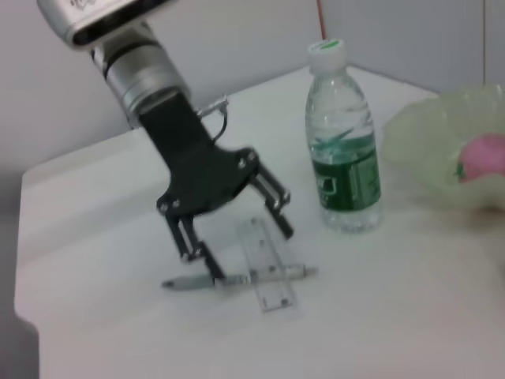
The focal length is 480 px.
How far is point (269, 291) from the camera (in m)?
0.415
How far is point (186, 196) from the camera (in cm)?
37.1
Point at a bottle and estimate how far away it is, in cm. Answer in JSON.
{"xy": [339, 122], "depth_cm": 40.0}
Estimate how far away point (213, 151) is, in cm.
37.8
